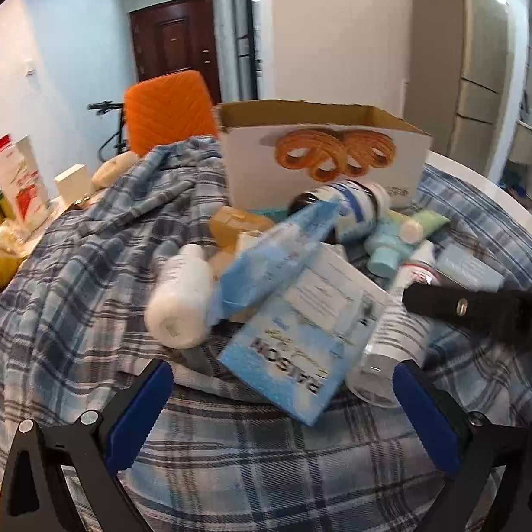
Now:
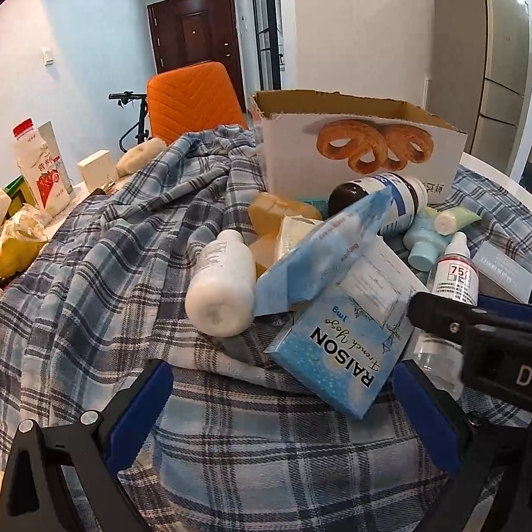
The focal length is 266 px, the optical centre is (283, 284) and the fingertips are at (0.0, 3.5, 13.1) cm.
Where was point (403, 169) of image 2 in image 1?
[365, 175]
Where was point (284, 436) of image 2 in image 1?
[240, 442]
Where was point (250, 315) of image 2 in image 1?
[204, 328]
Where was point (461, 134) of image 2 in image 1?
[425, 136]
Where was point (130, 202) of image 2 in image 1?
[102, 217]
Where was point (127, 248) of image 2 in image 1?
[98, 264]
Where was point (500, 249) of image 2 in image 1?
[467, 250]
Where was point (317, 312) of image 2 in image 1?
[258, 322]
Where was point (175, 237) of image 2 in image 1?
[142, 252]
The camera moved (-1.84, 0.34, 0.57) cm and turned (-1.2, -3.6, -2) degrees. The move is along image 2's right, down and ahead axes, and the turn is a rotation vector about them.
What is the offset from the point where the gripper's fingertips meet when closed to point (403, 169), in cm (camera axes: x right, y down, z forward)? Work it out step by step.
In image 1: (365, 175)
Lens distortion: too large to triangulate
Estimated depth: about 22.5 cm
Right of the camera: about 11.8 cm
Down from the camera: about -11.2 cm
From the fingertips = (right, down, depth) - fingertips = (11.8, -11.2, 22.5) - (0.0, 3.5, 13.1) = (11.8, -14.7, 9.4) cm
Between the fingers? no
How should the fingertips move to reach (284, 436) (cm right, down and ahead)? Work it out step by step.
In image 1: (240, 442)
Lens distortion: too large to triangulate
Estimated depth: about 12.4 cm
Right of the camera: about 0.0 cm
Down from the camera: about 8.1 cm
From the fingertips = (right, down, depth) - fingertips = (0.0, 8.1, 12.4) - (0.0, 3.5, 13.1) = (0.0, 4.6, -0.7) cm
Between the fingers? no
